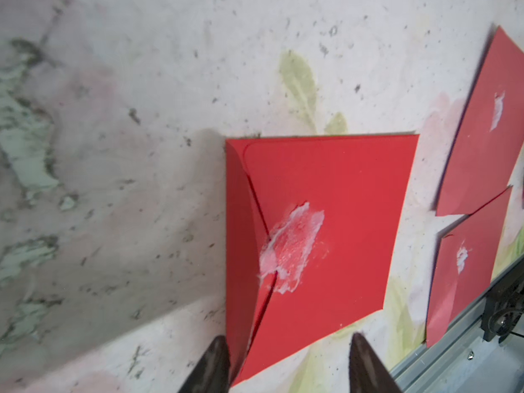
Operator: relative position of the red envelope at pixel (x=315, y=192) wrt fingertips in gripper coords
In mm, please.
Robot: Right: 12mm; up: 30mm; forward: 52mm.
